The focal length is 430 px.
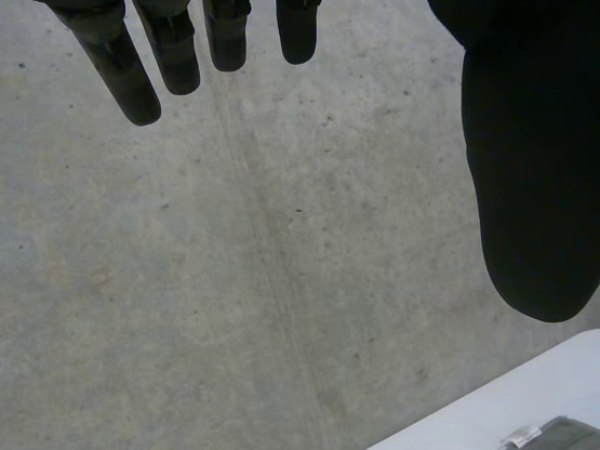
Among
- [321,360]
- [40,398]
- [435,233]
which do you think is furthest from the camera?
[435,233]

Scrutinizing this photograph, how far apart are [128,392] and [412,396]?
47.9 centimetres

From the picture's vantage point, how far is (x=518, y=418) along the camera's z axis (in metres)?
0.66

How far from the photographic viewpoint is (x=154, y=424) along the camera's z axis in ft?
2.05

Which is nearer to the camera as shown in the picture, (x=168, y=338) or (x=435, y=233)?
(x=168, y=338)

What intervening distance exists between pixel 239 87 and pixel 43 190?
13.56 inches

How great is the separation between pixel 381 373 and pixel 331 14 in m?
0.68

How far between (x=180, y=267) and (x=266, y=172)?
21.2cm

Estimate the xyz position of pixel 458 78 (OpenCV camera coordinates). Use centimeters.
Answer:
(33.7, -31.1, 88.7)

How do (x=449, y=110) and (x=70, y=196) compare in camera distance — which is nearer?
(x=70, y=196)

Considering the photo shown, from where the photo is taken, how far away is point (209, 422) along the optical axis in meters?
0.65

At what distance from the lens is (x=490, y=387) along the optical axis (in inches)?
31.02

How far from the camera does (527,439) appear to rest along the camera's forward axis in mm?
568

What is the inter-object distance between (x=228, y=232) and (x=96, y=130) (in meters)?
0.25

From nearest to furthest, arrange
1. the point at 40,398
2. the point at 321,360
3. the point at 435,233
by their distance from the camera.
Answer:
the point at 40,398 < the point at 321,360 < the point at 435,233

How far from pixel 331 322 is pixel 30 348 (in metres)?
0.45

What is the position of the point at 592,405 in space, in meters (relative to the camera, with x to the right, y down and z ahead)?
(0.448, 0.276, 0.628)

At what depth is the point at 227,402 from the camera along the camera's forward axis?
0.66 m

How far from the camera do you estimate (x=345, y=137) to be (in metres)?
0.78

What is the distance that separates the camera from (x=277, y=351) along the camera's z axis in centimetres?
69.5

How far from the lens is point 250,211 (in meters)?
0.71

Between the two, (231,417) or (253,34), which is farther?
(253,34)

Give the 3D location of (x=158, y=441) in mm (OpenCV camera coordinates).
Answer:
(-208, 318, 624)
